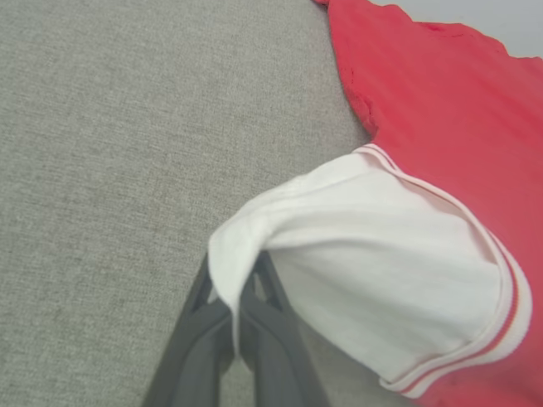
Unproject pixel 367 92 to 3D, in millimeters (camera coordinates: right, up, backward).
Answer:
(68, 79, -292)

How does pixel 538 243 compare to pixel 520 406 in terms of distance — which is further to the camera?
pixel 538 243

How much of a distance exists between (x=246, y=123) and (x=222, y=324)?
184 mm

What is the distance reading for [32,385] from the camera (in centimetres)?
13.9

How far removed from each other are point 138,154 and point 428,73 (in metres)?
0.254

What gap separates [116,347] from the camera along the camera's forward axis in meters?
0.154

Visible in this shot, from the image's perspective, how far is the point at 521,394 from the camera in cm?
18.3

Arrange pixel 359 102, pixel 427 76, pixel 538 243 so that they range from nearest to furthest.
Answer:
1. pixel 538 243
2. pixel 359 102
3. pixel 427 76

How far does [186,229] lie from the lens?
0.190 metres

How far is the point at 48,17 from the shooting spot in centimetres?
25.6

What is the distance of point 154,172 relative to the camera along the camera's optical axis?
20.3cm

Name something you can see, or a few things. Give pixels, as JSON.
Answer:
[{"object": "white side panel", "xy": [386, 283]}]

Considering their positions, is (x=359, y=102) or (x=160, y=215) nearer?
(x=160, y=215)

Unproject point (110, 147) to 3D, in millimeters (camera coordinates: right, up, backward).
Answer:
(-82, 28, -203)

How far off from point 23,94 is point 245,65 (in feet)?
0.458

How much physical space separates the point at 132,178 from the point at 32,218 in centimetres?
4.8

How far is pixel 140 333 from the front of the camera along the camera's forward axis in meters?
0.159

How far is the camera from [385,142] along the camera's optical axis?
258 mm
